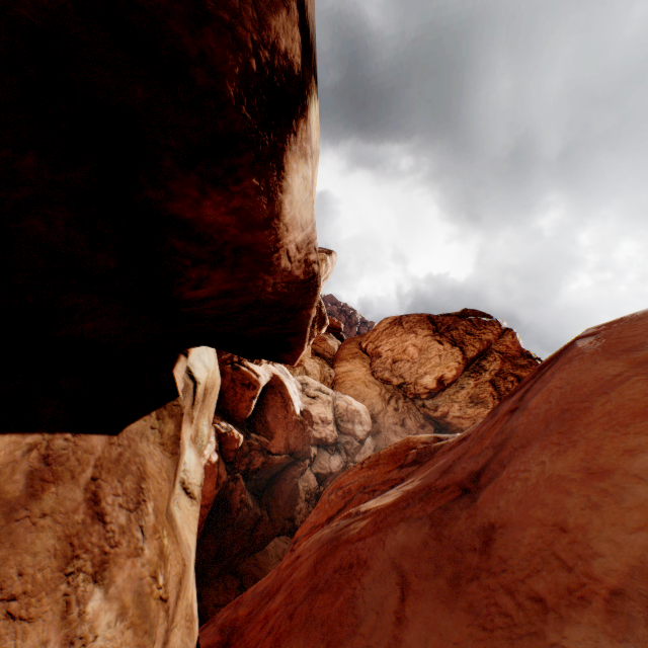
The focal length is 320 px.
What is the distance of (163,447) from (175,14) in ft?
12.8

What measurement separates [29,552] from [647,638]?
137 inches

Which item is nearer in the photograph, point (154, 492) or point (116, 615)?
point (116, 615)

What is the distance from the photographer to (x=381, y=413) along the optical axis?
39.9m

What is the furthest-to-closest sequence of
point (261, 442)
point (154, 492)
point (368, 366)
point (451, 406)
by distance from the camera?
point (368, 366) → point (451, 406) → point (261, 442) → point (154, 492)

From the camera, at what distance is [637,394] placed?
2564 mm

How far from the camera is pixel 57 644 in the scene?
2.14 meters

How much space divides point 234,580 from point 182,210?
24945mm

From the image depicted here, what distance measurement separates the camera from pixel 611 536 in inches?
69.4

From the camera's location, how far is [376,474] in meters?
9.84

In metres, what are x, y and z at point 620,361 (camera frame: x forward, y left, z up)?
(3.23, -2.95, -0.38)

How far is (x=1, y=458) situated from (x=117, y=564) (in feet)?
4.26

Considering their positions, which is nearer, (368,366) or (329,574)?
(329,574)

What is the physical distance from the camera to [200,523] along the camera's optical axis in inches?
615

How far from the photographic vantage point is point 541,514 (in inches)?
87.4

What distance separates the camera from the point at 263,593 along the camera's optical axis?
4.86 meters

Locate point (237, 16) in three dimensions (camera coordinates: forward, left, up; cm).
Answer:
(146, 39, 139)

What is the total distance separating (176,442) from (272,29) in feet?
13.4

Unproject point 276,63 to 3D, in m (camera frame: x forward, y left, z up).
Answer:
(1.69, 0.25, 1.36)

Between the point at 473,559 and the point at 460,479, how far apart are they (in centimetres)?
187

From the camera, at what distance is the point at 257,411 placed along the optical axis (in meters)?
21.1

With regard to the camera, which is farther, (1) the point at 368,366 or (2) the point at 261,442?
(1) the point at 368,366

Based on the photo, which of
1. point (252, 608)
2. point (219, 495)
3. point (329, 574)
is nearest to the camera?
point (329, 574)
